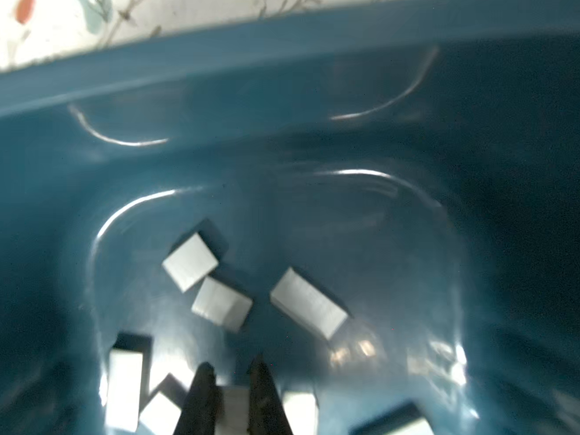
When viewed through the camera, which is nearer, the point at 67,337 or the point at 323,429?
the point at 67,337

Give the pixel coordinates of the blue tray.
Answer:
(283, 57)

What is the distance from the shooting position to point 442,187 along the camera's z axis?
0.101 m

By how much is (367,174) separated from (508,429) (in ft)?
0.290

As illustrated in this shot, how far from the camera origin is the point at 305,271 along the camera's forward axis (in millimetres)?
105

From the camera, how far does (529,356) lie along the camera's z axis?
0.100m

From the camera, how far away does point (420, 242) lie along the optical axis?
0.107 m

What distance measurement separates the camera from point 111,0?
0.089 meters

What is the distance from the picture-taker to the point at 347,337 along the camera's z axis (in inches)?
4.37

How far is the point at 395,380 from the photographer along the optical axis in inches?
4.49

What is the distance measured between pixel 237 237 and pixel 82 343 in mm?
68

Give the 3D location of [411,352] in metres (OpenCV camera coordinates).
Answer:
(0.040, 0.043, 0.113)

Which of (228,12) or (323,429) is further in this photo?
(323,429)

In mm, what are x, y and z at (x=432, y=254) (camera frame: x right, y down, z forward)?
(45, 11, 108)

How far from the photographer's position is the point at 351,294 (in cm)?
10.9

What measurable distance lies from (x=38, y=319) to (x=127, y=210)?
0.042m

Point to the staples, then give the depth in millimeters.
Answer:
(191,262), 96 millimeters

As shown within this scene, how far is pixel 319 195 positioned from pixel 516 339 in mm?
70
